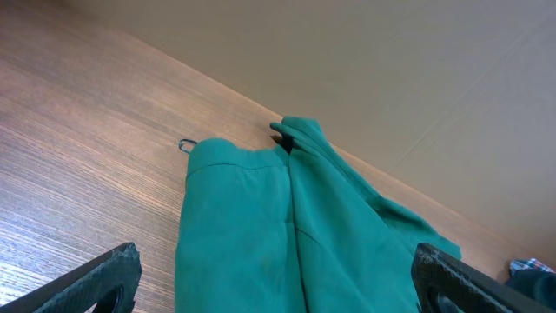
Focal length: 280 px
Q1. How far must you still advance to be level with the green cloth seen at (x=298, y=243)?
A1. 16.8 cm

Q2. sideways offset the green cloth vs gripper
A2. 2.3 cm right

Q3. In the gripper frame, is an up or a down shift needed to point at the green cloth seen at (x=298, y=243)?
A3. down

